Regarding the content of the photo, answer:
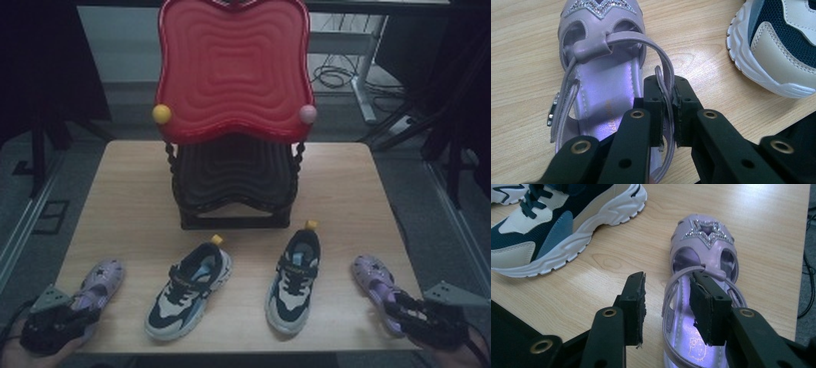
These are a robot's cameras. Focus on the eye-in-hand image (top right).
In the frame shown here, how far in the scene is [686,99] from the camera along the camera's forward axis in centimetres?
8.5

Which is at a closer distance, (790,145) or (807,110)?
(790,145)

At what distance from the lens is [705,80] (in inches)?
6.25

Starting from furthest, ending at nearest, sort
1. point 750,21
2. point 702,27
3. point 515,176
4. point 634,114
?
point 702,27 → point 750,21 → point 515,176 → point 634,114

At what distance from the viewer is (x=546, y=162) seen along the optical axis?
0.380 feet

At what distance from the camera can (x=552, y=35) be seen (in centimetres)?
15.3

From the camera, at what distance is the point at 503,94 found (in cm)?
12.8

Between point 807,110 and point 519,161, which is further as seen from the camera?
point 807,110

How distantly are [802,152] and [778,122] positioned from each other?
12.1 cm

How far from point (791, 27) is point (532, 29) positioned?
224mm

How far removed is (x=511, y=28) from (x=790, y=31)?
241mm

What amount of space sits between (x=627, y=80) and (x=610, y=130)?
0.128 ft

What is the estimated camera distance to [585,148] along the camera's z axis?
0.196ft

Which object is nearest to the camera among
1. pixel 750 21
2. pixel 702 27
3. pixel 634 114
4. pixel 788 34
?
pixel 634 114

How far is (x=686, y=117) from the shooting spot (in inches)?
3.24

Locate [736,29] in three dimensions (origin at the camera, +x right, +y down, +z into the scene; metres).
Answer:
(0.086, -0.064, 0.169)

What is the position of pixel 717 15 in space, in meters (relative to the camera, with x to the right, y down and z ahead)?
(0.076, -0.089, 0.193)

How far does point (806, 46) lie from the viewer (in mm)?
127

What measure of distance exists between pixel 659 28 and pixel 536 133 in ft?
0.475

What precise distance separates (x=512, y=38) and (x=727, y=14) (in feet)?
0.736

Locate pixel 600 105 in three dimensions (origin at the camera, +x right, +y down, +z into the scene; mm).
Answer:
(-36, 10, 117)

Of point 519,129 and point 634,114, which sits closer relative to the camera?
point 634,114

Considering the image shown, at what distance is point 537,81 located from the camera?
0.136m
